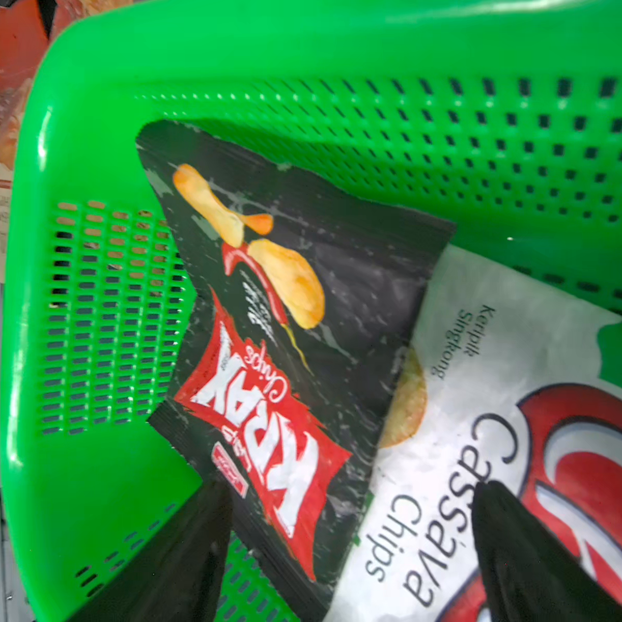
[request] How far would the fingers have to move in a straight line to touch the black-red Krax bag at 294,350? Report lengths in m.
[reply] 0.060 meters.
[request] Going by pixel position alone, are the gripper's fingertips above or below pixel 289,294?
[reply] Below.
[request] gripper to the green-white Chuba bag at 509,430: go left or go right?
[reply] Right.
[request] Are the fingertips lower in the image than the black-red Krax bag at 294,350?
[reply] Yes.
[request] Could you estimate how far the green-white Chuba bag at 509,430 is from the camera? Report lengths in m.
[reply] 0.128 meters.
